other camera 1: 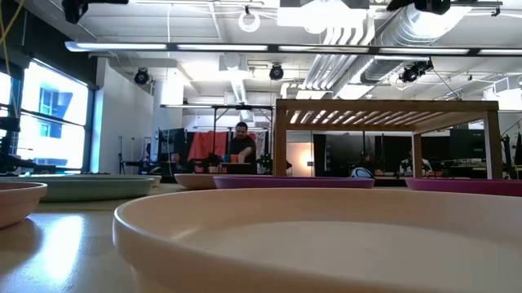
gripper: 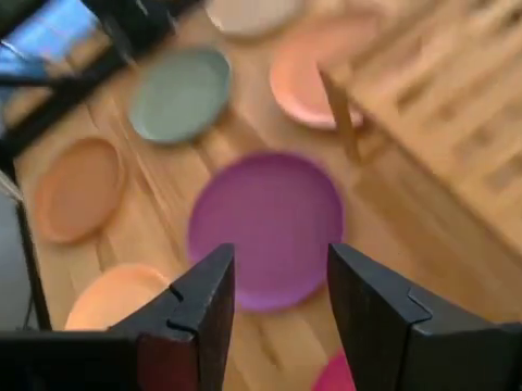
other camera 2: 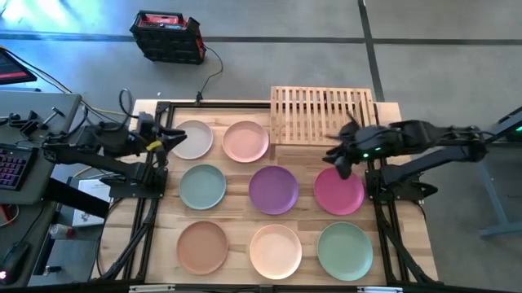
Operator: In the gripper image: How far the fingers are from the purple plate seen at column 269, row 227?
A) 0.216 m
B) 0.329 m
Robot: B
